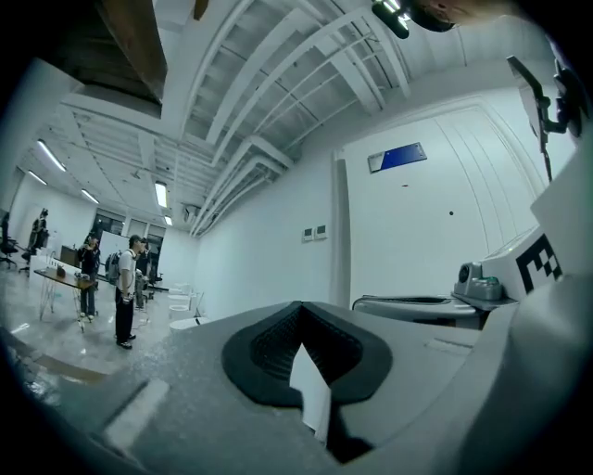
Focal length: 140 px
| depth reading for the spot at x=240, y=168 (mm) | 1369 |
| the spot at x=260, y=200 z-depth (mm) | 1571 |
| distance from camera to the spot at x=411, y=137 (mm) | 499 |
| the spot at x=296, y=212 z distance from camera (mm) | 1063 |
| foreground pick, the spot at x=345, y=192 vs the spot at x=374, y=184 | spot at x=374, y=184 |
